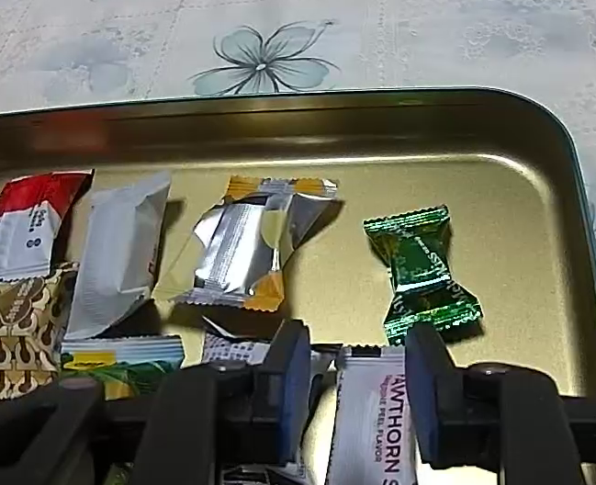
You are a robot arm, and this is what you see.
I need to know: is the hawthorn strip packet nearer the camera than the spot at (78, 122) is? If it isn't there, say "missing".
yes

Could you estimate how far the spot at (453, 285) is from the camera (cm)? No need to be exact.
24

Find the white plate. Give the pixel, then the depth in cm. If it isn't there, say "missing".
missing

